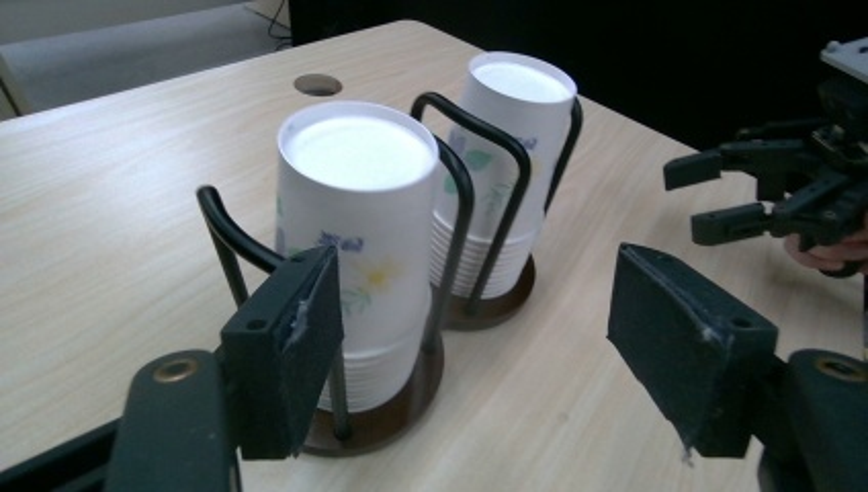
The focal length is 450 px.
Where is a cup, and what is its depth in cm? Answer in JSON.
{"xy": [357, 148], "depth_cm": 15.6}
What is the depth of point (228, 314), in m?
0.256
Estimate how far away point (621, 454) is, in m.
0.238
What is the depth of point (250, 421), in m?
0.069
